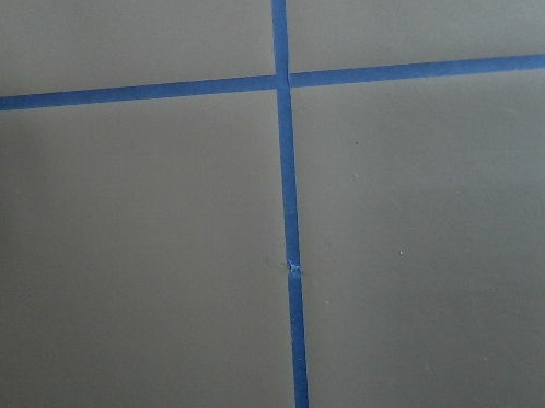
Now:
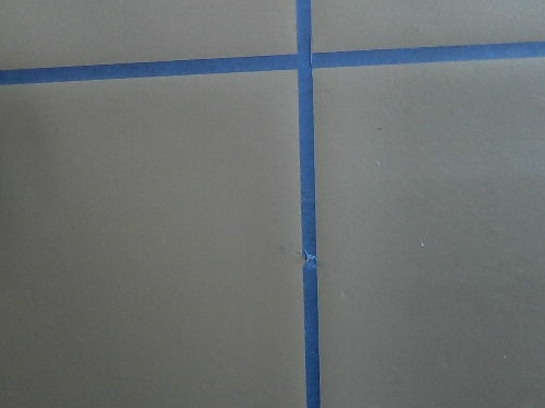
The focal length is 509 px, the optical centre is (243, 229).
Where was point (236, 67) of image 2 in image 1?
[219, 88]
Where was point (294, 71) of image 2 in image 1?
[273, 91]
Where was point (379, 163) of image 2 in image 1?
[357, 175]
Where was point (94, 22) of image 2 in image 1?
[84, 50]
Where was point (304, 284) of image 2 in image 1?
[289, 293]
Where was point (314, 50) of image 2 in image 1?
[292, 71]
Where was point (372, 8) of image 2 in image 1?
[345, 29]
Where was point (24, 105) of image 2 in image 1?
[19, 129]
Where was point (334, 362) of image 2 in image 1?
[320, 368]
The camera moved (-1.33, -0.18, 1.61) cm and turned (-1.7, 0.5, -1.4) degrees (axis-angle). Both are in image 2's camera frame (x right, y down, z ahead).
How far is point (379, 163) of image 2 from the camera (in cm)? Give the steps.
In image 1: (357, 175)
Lens distortion: small
With the camera's turn undone = (357, 175) rotated by (1.7, -0.5, 1.4) degrees = (354, 163)
Disparity in x = 354 - 379 = -25 px
Pixels from centre = 354 - 243 = 111 px
Depth = (focal length * move right - pixels from centre * move ahead) / disparity = (509 * (-1.33) - 111 * 1.61) / (-25) = (-676.97 - 178.71) / (-25) = -855.68 / (-25) = 34.2 cm
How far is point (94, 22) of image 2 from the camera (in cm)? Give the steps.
In image 1: (84, 50)
Lens distortion: small
With the camera's turn undone = (84, 50) rotated by (1.7, -0.5, 1.4) degrees = (82, 28)
Disparity in x = 82 - 94 = -12 px
Pixels from centre = 82 - 243 = -161 px
Depth = (focal length * move right - pixels from centre * move ahead) / disparity = (509 * (-1.33) - (-161) * 1.61) / (-12) = (-676.97 - (-259.21)) / (-12) = -417.76 / (-12) = 34.8 cm
